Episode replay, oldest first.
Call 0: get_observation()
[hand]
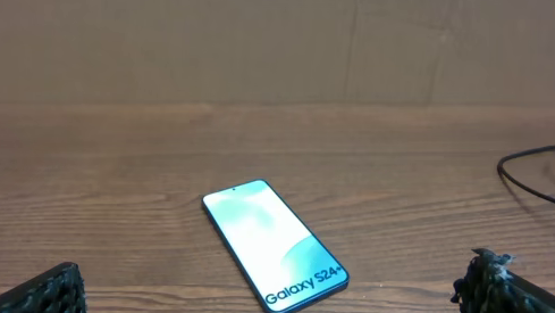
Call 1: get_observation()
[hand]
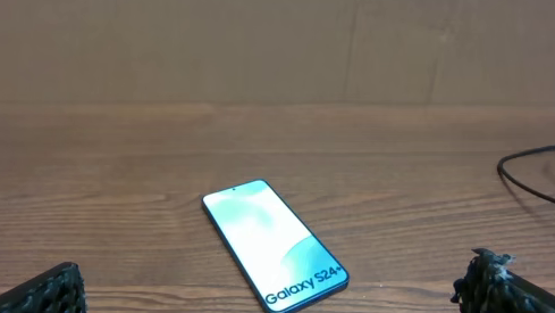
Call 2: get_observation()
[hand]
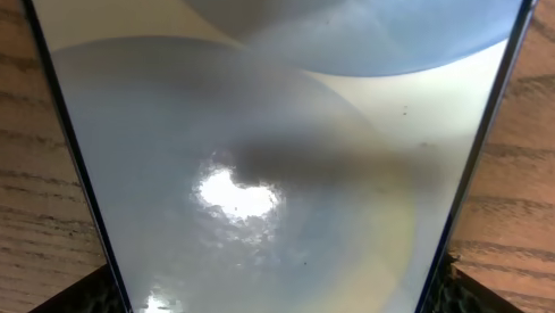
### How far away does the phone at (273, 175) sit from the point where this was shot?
The z-distance from the camera to the phone at (273, 175) is 7.7cm.

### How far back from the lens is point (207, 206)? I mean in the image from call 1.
The z-distance from the camera to point (207, 206) is 37.3cm.

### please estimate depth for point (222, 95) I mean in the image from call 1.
Point (222, 95) lies at roughly 60.3cm from the camera.

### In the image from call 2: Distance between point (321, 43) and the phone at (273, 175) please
The distance separating point (321, 43) and the phone at (273, 175) is roughly 2.8cm.

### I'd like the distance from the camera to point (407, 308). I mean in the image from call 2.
Seen from the camera, point (407, 308) lies at a depth of 10.0cm.

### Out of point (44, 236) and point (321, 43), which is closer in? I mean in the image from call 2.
Of point (44, 236) and point (321, 43), the one in front from the camera's view is point (321, 43).

